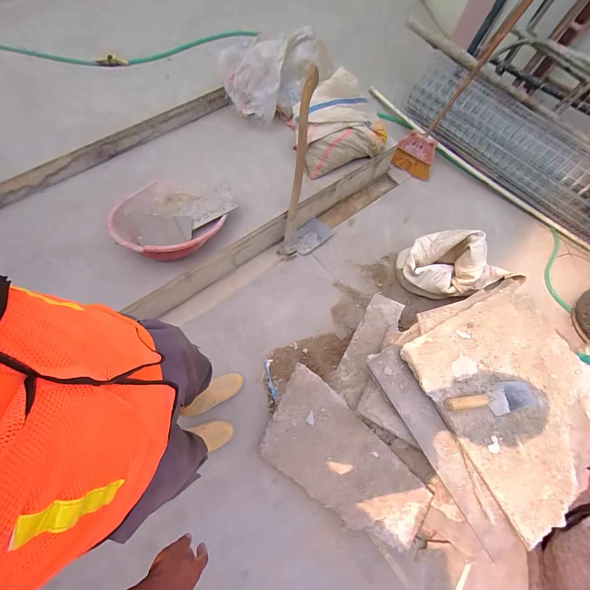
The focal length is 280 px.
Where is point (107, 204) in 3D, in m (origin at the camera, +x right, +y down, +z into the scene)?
(-0.944, -0.455, 1.399)

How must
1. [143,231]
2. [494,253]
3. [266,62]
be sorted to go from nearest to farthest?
[143,231]
[266,62]
[494,253]

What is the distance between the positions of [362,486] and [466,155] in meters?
1.754

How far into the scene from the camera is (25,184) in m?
1.297

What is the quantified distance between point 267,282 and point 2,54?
2190mm

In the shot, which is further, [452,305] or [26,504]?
[452,305]

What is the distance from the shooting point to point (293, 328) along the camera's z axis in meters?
1.354

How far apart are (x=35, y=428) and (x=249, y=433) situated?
102.7 centimetres

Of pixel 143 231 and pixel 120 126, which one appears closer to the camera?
pixel 143 231

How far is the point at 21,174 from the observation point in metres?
1.307

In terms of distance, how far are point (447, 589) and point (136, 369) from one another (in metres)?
1.325

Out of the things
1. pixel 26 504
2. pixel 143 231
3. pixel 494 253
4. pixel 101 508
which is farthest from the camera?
pixel 494 253

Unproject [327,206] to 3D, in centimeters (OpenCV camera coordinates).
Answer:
(17.6, -48.5, 156.5)

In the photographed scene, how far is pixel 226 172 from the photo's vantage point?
57.82 inches

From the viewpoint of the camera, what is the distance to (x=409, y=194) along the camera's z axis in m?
1.649

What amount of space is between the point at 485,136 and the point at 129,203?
1.851 m

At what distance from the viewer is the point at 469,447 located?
82.1 cm

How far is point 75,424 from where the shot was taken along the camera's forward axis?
0.261 m

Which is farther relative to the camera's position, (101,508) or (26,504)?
(101,508)

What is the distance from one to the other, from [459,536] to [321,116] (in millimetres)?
1714

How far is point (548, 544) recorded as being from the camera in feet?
3.102

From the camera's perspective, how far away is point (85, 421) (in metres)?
0.271

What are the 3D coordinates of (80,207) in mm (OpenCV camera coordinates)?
(-1053, -429, 1363)
